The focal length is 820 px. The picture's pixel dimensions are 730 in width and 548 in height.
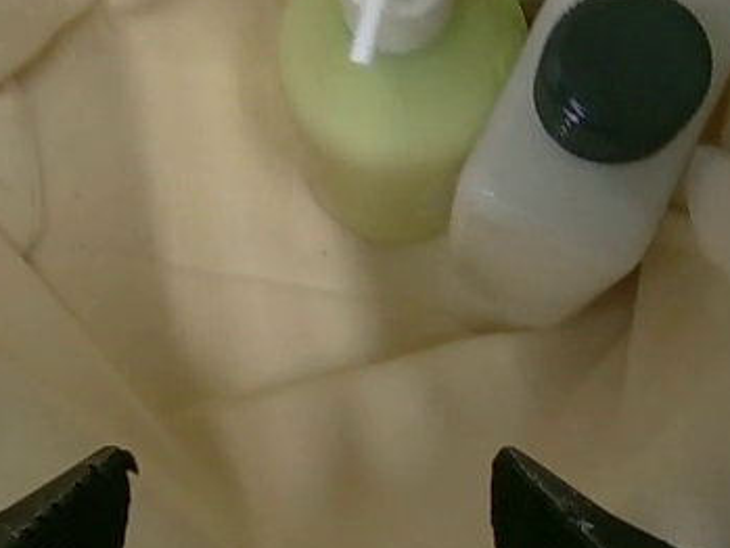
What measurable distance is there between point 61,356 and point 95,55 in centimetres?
13.6

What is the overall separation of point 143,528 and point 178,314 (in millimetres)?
102

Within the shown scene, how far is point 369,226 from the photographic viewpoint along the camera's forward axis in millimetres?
332

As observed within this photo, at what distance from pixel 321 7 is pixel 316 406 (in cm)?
15.0

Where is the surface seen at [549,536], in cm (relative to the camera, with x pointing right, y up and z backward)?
(2.5, -3.6, -10.9)

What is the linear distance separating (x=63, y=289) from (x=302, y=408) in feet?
0.396

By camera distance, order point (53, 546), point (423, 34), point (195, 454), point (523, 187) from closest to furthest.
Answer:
point (53, 546), point (523, 187), point (423, 34), point (195, 454)

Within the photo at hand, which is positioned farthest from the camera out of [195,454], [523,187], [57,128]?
[57,128]

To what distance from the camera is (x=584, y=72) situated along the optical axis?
0.603 feet

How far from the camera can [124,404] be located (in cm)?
32.6

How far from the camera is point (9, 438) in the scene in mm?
234

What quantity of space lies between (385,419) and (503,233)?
12.3 cm

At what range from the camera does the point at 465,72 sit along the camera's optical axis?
236 mm

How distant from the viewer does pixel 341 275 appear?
1.141 feet

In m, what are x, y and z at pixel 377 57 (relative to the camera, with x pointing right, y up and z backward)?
(0.003, 0.061, -0.239)

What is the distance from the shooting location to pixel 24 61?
0.349 meters

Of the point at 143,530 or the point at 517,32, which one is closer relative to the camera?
the point at 517,32

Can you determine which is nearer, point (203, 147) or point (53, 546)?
point (53, 546)

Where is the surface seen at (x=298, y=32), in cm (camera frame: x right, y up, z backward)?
(-2.0, 7.1, -24.9)

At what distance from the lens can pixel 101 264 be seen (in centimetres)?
35.4

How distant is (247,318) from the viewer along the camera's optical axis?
0.346m

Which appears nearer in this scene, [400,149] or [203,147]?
[400,149]

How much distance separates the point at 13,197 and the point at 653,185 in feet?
0.886
